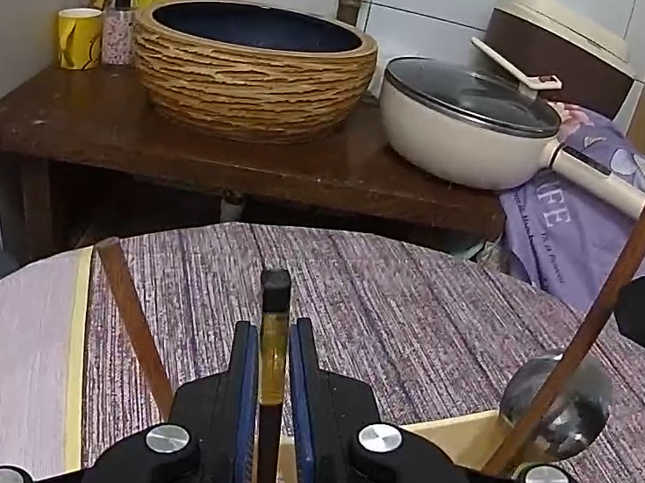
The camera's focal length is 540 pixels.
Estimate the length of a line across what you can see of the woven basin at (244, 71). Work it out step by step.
Actual span ≈ 33.0 cm
Opposite edges: (135, 51), (363, 92)
Span in the image = √((363 - 135)² + (92 - 51)²) = 232 px
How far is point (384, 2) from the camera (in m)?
1.014
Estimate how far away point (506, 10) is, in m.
0.854
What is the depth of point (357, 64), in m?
0.725
